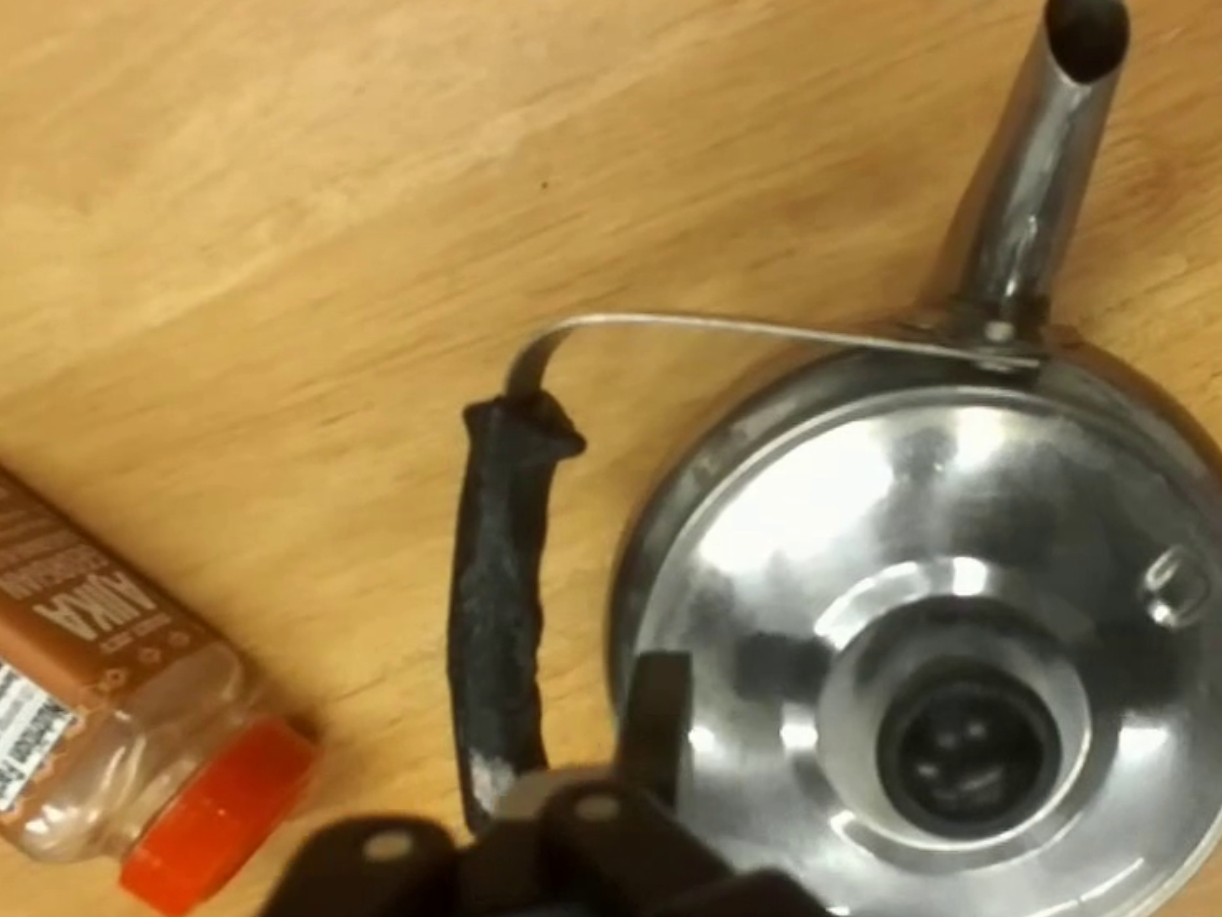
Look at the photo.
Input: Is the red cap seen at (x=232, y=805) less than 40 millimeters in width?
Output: yes
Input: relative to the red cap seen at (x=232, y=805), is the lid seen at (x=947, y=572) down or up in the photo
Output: up
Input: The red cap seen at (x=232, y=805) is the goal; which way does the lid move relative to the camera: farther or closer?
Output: farther
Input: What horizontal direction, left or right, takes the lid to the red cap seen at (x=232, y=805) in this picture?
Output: left
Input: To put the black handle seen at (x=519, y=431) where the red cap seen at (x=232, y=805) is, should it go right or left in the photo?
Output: left
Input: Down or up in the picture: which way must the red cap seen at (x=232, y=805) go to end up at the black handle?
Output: up
